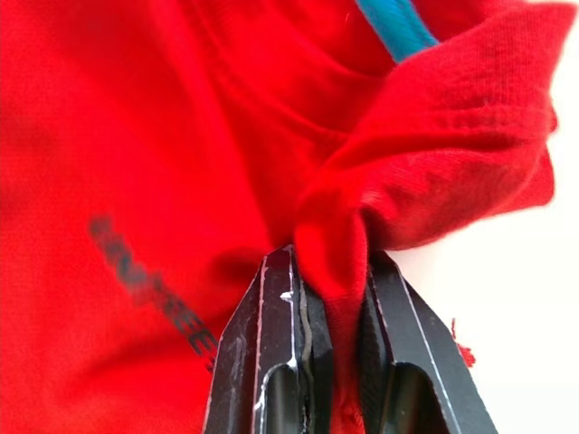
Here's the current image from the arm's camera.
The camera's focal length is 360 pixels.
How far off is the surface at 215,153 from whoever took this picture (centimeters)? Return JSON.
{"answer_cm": 9.4}
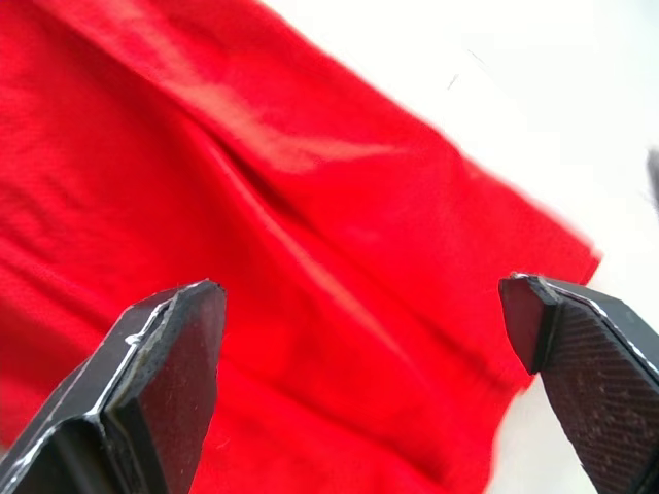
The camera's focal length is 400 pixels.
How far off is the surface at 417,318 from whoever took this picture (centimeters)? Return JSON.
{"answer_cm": 15.2}
